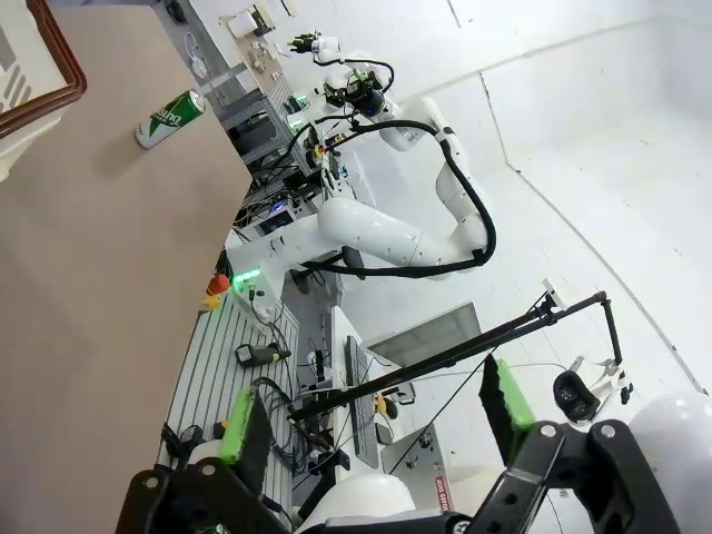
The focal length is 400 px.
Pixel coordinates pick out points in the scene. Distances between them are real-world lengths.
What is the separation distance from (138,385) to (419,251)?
2.350 ft

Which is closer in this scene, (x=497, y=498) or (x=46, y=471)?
(x=497, y=498)

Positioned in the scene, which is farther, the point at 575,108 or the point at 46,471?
the point at 575,108

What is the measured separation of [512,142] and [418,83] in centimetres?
122.2

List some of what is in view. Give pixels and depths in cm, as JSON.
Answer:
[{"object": "can", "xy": [169, 117], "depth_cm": 59.6}]

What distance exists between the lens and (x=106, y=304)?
0.442 meters

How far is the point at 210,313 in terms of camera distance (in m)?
0.909

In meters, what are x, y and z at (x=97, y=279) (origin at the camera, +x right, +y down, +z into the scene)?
(-0.329, 0.009, 0.439)

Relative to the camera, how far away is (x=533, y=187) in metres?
3.625

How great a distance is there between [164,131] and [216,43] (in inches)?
148.93

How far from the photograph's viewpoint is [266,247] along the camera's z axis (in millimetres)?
1021

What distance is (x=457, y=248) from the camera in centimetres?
98.0

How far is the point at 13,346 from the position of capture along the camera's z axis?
0.288m

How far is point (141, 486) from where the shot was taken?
0.091 meters

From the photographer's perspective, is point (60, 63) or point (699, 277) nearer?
point (60, 63)

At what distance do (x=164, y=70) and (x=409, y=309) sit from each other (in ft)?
9.365

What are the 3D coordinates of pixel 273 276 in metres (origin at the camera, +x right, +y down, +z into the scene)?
(-0.223, 0.009, 1.057)

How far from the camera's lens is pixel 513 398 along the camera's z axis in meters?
0.129
